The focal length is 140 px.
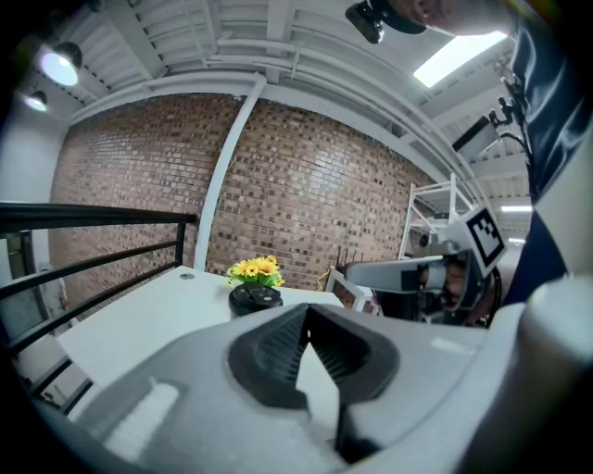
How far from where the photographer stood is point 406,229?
1.469m

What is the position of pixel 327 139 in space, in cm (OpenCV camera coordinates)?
(28.0, -98.0, 126.8)

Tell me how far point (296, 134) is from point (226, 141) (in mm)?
667

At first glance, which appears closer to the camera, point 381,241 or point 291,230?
point 291,230

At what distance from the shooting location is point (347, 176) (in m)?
1.335

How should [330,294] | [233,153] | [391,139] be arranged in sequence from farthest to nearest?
[391,139] → [233,153] → [330,294]

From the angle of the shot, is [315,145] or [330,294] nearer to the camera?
[330,294]

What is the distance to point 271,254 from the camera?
125.9 centimetres

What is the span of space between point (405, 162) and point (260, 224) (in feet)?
6.422

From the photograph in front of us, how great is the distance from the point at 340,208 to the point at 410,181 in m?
1.161

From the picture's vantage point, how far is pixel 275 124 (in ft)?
3.824

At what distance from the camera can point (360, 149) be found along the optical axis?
1.342m

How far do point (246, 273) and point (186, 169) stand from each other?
53.29 inches

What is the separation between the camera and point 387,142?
139.7cm

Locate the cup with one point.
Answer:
(255, 298)

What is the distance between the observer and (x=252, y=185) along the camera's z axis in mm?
1183

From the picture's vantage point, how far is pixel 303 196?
127.3 cm

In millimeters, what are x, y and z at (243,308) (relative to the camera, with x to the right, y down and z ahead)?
(-80, 105, 173)
